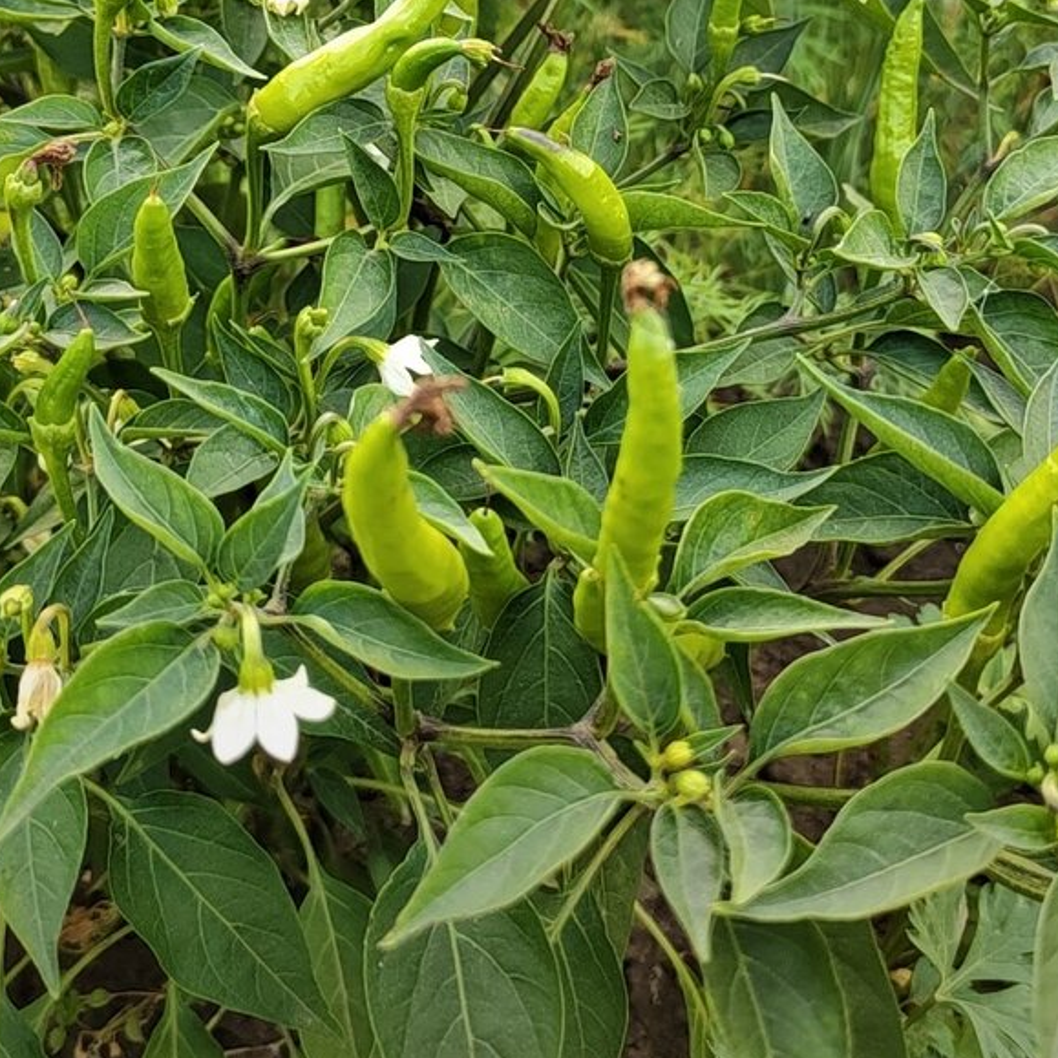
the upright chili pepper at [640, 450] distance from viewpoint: 11.8 in
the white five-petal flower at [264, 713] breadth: 0.9 in
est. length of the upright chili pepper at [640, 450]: 2.4 in
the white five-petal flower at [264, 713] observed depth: 11.6 in
